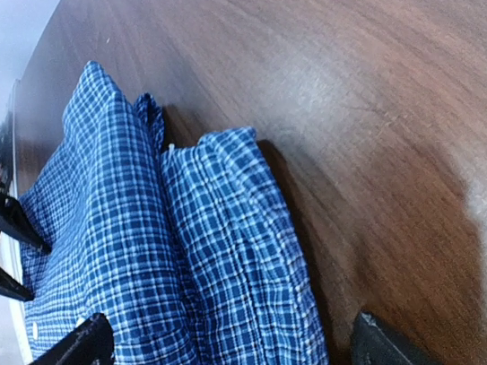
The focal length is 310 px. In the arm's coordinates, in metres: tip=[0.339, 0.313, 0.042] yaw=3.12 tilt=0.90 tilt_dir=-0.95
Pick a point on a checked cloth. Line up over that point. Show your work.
Checked cloth: pixel (223, 256)
Where the gripper would land: (264, 323)
Offset right in the picture ≈ -0.016 m
Offset up in the picture ≈ 0.028 m
Picture right, in the arm's axes = (cos(yaw), sin(yaw)) = (cos(3.12), sin(3.12)) = (-1.000, 0.022)
Picture up, in the arm's axes = (-sin(yaw), cos(yaw)) = (-0.022, -1.000)
Move = offset right * picture right + offset up * picture up = -0.016 * (-1.000, 0.022) + 0.028 * (-0.022, -1.000) = (0.015, -0.028) m
New position = tip + move = (0.339, 0.313) + (0.015, -0.028) = (0.354, 0.285) m
Length of the move = sqrt(0.015^2 + (-0.028)^2) = 0.032 m
Already lined up (within 0.02 m)? 0.032 >= 0.02, so no
